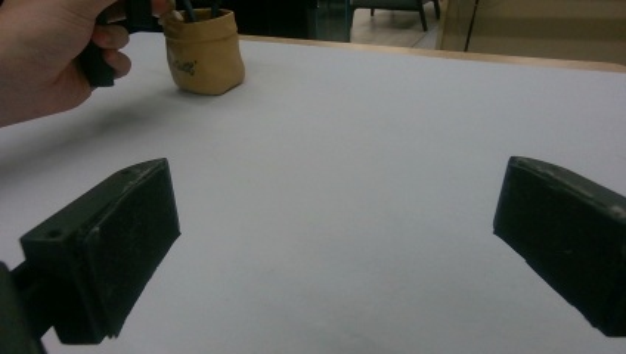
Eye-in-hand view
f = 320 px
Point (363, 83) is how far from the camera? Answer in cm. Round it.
I'd estimate 36 cm.
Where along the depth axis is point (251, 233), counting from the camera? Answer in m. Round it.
It's 0.19 m away.
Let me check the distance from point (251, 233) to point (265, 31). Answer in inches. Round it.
Just about 57 in.
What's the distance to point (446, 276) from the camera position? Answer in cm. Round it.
16 cm, roughly.
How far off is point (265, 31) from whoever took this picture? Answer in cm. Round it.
145 cm.
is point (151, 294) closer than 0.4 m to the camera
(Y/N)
Y
